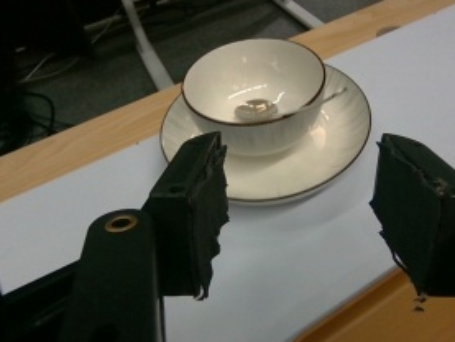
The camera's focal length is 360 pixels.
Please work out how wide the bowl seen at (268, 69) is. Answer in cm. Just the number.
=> 10.5
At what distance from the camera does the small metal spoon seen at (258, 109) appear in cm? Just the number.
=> 31.7
